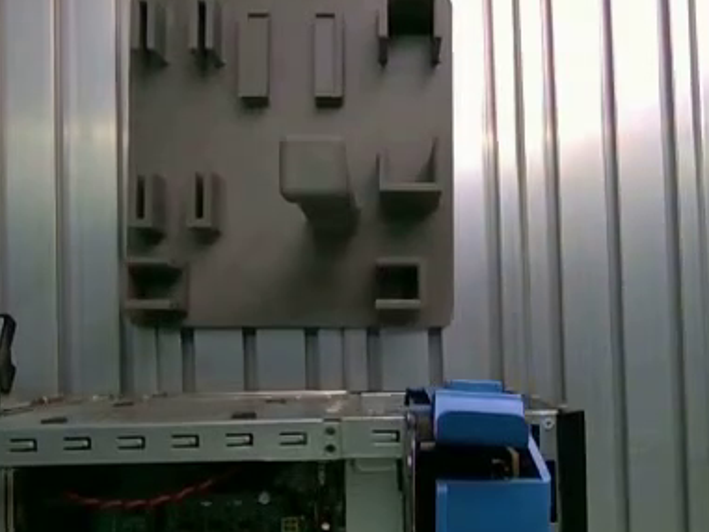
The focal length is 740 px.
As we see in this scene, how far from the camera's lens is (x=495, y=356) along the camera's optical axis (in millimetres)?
468

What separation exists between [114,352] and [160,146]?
0.442 feet

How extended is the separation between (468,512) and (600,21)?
0.449 meters

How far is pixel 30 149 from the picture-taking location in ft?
1.639

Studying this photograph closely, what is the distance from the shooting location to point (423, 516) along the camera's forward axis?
124 mm

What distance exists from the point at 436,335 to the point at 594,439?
0.123 m

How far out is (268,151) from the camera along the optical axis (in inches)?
18.89

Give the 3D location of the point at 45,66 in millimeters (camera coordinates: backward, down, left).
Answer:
(-505, -128, 198)

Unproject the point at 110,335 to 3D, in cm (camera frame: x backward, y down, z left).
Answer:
(-48.3, 4.5, 15.5)

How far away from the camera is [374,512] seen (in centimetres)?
30.8

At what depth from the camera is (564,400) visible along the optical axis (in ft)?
1.516

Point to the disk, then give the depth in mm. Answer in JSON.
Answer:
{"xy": [492, 525], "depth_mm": 116}

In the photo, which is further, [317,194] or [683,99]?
[683,99]

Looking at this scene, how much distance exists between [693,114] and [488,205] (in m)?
0.151

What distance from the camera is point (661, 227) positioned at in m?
0.472

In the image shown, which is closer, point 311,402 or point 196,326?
point 311,402

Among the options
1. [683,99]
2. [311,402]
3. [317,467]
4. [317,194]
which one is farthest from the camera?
[683,99]

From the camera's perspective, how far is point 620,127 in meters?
0.481
